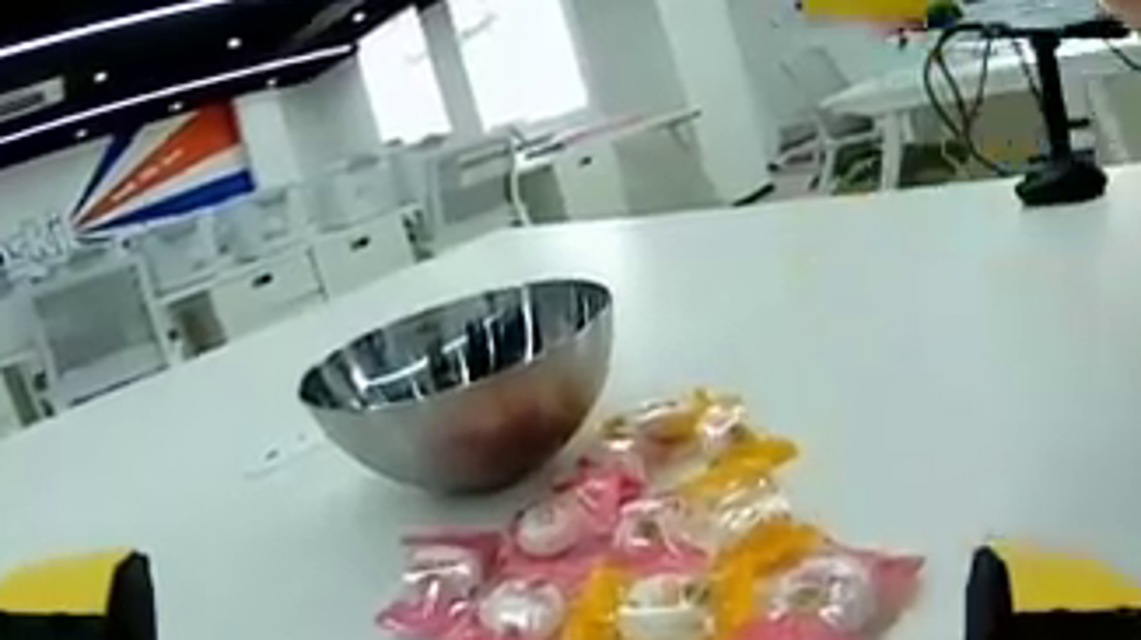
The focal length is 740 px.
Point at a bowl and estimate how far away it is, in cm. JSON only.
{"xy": [460, 396], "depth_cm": 35.4}
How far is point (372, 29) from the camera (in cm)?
620.0
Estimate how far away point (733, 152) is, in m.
4.569
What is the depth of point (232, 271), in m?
2.352
